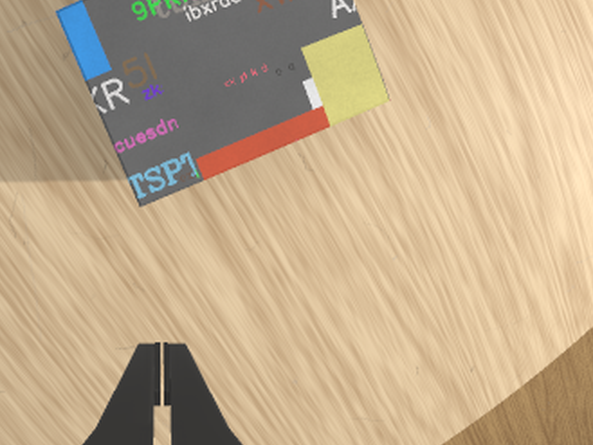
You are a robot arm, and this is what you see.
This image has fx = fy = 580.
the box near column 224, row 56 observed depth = 14.9 centimetres
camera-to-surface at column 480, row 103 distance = 22.2 centimetres
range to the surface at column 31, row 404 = 20.5 centimetres
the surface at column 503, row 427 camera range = 119.7 centimetres
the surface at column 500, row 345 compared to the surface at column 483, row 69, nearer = the surface at column 483, row 69
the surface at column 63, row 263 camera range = 19.4 centimetres
